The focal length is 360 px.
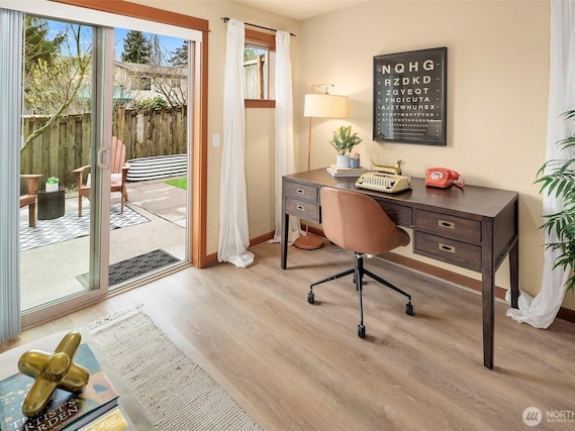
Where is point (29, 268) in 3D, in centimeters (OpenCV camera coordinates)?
(-175, 36, 245)

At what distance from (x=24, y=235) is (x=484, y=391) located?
114 inches

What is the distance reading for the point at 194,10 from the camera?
2897 mm

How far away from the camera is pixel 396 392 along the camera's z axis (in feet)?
5.91

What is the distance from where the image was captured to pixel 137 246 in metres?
3.73

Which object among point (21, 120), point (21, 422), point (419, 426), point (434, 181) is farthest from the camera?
point (434, 181)

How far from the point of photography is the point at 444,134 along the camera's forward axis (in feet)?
9.40

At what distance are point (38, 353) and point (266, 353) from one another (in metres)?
1.27

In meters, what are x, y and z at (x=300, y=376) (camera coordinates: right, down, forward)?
(0.07, 0.87, 1.91)

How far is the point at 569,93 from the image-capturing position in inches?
84.8

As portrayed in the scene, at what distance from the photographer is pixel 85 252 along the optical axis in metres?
2.68

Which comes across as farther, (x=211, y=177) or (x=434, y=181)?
(x=211, y=177)

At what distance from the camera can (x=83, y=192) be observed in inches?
102

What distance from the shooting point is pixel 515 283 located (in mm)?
2537

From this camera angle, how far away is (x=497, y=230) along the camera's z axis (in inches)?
79.4

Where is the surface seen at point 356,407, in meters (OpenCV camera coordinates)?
(0.33, 0.93, 1.71)

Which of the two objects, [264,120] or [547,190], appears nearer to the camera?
[547,190]

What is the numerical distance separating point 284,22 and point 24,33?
2407 mm

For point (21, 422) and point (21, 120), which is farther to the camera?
point (21, 120)

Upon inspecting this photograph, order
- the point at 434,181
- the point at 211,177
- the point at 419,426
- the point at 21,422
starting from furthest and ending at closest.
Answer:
the point at 211,177 > the point at 434,181 > the point at 419,426 > the point at 21,422

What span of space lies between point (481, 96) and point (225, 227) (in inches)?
94.2

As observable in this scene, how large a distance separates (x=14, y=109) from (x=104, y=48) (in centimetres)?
74

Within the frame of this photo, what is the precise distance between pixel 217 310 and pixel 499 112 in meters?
2.50
